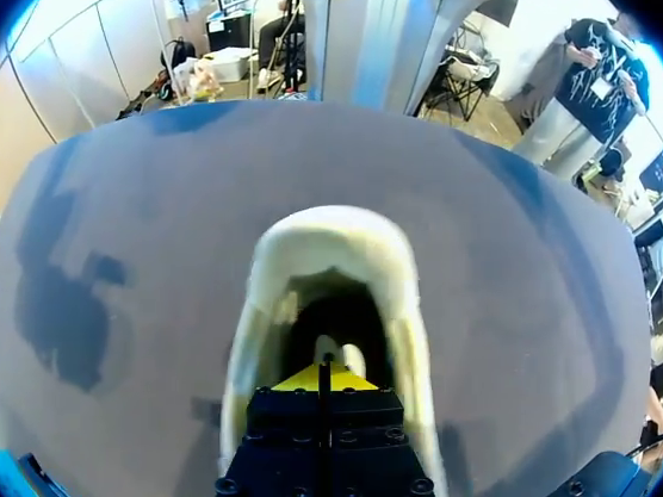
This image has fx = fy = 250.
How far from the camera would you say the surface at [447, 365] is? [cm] 15.8 cm.
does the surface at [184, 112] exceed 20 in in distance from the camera No.
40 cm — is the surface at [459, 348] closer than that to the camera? Yes.
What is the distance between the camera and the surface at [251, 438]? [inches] 2.3 in.
